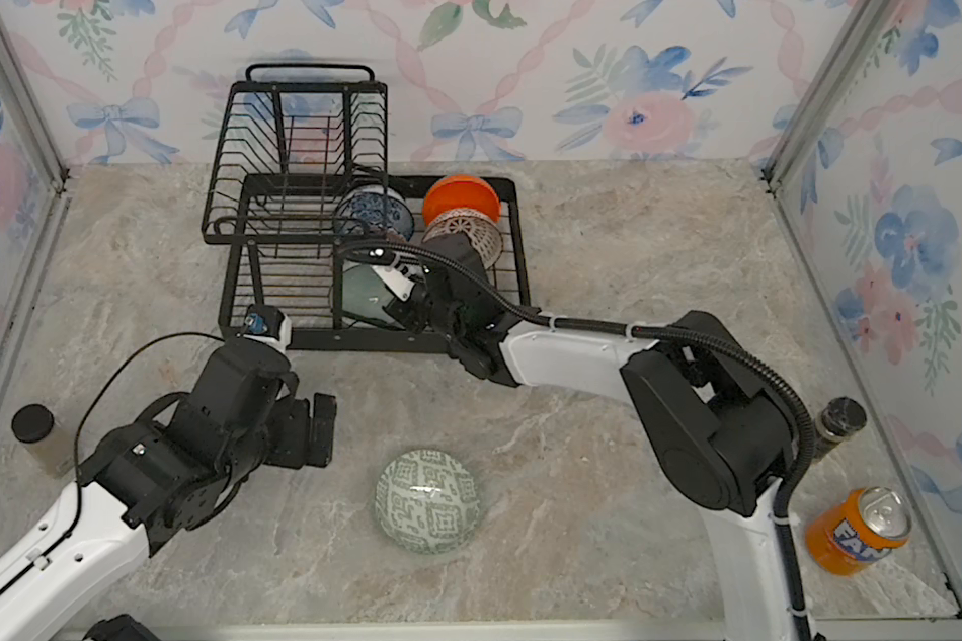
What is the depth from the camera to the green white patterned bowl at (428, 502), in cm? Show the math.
Opposite edges: (390, 464), (465, 539)
Actual span ≈ 11.7 cm
Span in pixels = √((465 - 390)² + (539 - 464)²) = 106 px
Focal length ≈ 760 px
Distance = focal length · actual span / span in pixels = 760 · 11.7 / 106 = 83.9 cm
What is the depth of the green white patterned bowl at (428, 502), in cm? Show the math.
Opposite edges: (390, 539), (465, 464)
Actual span ≈ 11.8 cm
Span in pixels = √((465 - 390)² + (539 - 464)²) = 106 px
Distance = focal length · actual span / span in pixels = 760 · 11.8 / 106 = 84.6 cm
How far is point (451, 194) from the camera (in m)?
1.088
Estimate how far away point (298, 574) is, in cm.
83.7
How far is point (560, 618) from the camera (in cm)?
81.3
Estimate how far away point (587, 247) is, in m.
1.147
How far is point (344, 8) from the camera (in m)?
1.048
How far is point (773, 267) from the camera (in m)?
1.116
